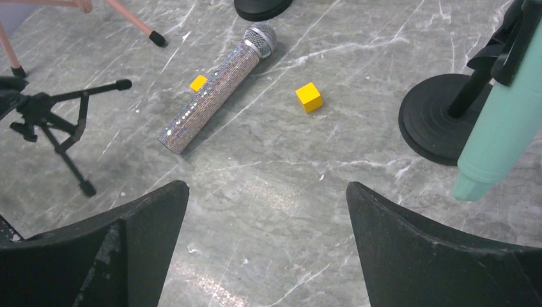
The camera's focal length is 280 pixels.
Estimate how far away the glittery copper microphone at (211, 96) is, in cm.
39.6
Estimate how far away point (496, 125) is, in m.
0.177
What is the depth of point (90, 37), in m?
0.585
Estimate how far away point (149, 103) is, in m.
0.464
